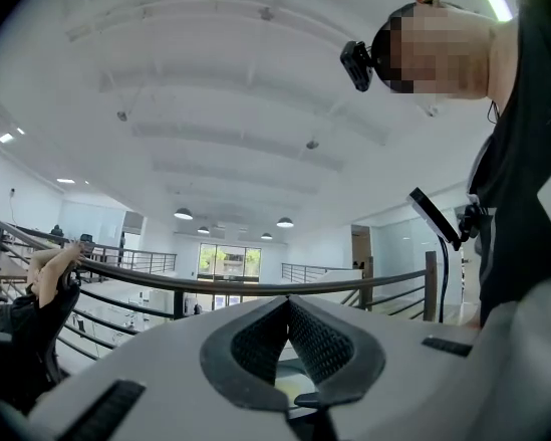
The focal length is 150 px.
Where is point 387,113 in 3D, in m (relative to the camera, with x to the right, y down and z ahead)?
(2.094, -2.066, 2.084)

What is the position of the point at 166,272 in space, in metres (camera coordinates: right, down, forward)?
(-4.641, 2.186, 5.590)

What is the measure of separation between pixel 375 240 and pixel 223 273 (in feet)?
22.383

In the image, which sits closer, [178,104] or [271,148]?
[178,104]

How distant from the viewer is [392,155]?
2.567 meters

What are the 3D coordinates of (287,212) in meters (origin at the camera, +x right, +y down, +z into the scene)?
(0.559, -0.375, 7.068)

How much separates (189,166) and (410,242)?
7266 mm

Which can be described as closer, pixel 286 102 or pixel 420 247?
pixel 286 102

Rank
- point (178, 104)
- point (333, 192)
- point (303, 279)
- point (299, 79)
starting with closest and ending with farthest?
point (299, 79), point (178, 104), point (333, 192), point (303, 279)

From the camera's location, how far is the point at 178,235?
666.6cm

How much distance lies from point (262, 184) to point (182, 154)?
2607mm

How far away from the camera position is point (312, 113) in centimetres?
235.5

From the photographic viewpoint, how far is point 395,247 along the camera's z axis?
4121 mm

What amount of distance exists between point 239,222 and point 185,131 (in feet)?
16.192

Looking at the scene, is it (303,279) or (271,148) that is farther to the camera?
(303,279)

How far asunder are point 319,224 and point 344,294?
265.5 centimetres

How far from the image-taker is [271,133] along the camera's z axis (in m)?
3.258

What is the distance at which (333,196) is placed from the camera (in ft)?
14.865

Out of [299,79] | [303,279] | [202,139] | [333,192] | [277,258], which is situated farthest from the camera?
[277,258]

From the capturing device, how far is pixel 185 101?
2.356m

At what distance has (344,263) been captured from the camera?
4326 millimetres

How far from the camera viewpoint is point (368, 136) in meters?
2.592

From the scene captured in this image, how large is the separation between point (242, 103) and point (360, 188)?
3.306 meters
